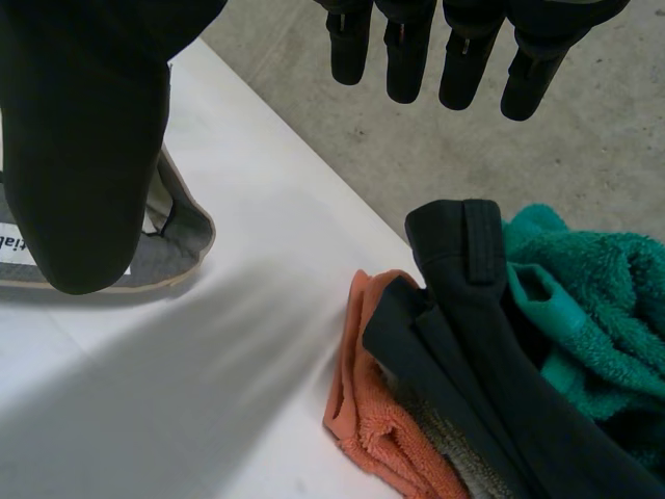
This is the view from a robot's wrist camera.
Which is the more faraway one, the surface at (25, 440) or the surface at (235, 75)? surface at (235, 75)
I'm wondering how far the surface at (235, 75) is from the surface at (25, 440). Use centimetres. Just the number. 65.7
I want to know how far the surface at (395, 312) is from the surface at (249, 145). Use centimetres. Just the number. 34.4
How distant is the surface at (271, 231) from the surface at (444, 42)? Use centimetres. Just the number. 41.3
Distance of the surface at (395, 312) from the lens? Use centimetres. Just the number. 24.1
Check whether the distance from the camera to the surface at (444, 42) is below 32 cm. no
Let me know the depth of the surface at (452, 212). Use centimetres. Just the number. 24.4
